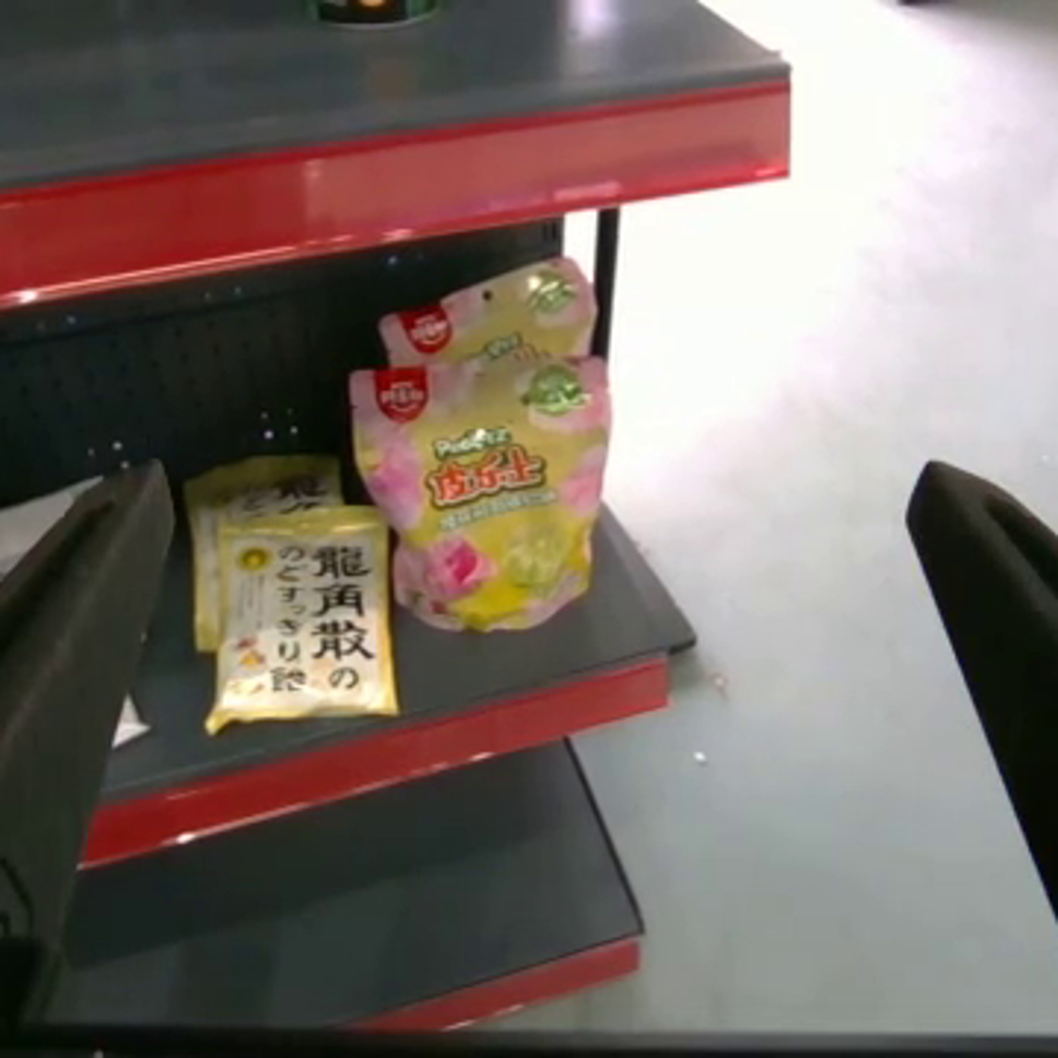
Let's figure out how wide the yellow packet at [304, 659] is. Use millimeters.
Around 121 millimeters
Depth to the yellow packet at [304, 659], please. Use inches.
Around 27.4 inches
